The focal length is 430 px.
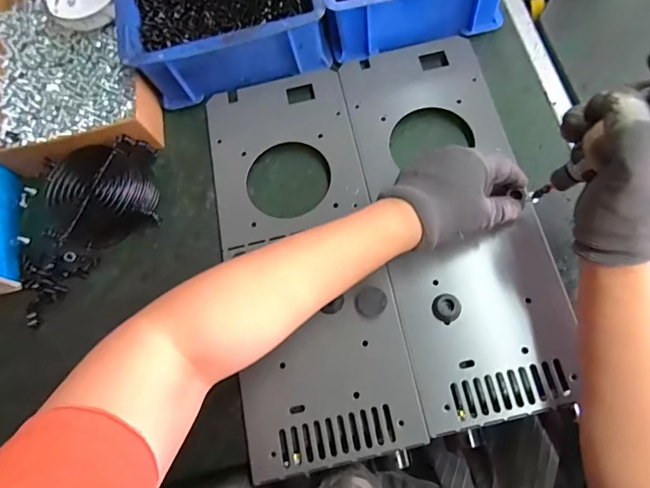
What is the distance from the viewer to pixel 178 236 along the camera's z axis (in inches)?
18.37

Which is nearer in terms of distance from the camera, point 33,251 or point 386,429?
point 386,429

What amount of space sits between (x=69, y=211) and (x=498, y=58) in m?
0.48

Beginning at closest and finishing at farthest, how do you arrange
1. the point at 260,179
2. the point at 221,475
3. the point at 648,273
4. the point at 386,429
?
the point at 648,273
the point at 386,429
the point at 221,475
the point at 260,179

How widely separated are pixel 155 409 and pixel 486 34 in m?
0.49

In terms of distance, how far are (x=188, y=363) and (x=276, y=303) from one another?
6.8 cm

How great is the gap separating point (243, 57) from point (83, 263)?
0.27m

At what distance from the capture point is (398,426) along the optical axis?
0.36 m

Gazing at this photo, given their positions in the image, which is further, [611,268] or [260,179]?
[260,179]

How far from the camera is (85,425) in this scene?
0.24 metres

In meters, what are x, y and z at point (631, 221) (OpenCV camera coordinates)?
(0.187, -0.014, 0.247)

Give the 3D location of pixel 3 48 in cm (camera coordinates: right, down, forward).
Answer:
(-35.0, -21.5, 50.6)

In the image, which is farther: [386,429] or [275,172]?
[275,172]

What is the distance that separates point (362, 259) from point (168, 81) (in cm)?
30.1

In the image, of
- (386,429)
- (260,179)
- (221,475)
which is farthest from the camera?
(260,179)

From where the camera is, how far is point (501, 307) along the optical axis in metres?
0.37

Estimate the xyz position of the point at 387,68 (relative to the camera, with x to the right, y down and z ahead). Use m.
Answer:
(0.071, -0.195, 0.472)

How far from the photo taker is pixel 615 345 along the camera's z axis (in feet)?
0.90

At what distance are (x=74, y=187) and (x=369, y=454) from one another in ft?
1.23

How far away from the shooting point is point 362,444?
35.9 cm

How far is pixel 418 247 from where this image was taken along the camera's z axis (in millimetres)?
347

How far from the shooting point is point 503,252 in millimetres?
387

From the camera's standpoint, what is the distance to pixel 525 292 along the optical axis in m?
0.38
